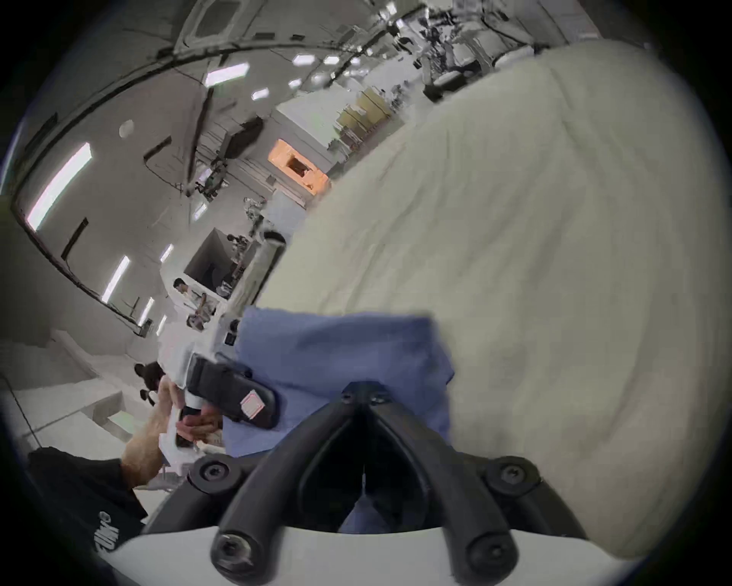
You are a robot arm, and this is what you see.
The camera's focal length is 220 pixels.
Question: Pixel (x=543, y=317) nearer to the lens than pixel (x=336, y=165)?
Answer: yes

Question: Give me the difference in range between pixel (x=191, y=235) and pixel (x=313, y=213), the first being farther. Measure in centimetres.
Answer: 443.1 cm

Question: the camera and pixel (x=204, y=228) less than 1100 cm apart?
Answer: yes

